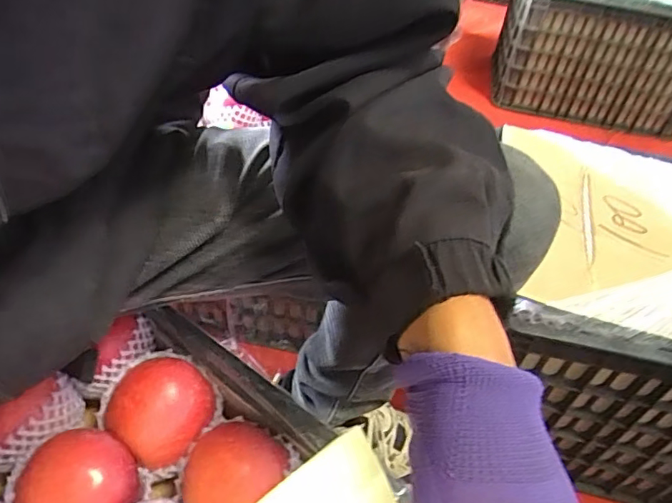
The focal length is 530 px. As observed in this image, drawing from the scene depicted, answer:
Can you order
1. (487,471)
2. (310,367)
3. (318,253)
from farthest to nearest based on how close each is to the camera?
(310,367) > (318,253) > (487,471)

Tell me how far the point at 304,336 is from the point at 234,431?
0.351 m

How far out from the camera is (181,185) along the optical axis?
387mm

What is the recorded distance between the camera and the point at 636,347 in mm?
517

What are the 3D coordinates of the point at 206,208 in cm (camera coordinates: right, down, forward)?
(-9.3, -3.0, 37.7)

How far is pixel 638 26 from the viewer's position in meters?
1.149

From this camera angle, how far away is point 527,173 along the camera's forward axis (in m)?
0.363

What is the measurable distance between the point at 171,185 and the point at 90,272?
96 millimetres

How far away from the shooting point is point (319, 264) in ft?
1.040

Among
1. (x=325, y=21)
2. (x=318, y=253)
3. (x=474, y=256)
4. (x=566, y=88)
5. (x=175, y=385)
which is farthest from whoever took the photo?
(x=566, y=88)

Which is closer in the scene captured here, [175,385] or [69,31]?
[69,31]

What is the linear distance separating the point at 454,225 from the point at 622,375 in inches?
15.28

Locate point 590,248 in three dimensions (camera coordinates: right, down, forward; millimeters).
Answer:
(280, -3, 582)

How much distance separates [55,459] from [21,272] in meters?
0.174

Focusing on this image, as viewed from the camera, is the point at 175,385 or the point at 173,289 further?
the point at 175,385

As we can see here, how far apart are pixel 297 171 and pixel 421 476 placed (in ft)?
0.621

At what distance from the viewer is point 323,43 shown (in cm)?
29.4

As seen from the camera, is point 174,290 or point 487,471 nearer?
point 487,471

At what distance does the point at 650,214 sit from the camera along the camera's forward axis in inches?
24.41

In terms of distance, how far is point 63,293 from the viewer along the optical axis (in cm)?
30.5

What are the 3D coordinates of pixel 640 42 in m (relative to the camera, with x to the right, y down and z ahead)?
(0.669, -0.460, 1.166)

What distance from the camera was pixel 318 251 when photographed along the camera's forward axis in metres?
0.317
